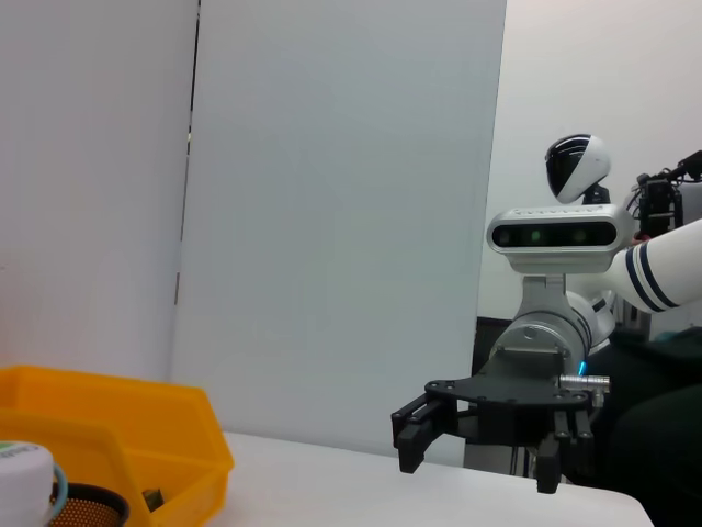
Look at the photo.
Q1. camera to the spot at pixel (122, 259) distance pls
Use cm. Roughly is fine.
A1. 77 centimeters

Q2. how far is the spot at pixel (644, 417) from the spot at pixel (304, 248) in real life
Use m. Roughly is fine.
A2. 0.57 meters

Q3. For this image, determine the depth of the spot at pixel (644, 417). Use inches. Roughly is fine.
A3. 39 inches

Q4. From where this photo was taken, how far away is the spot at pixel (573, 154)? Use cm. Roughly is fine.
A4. 208 centimeters

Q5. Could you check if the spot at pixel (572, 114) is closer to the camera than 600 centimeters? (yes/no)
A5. yes

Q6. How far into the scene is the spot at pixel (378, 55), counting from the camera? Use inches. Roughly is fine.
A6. 34 inches

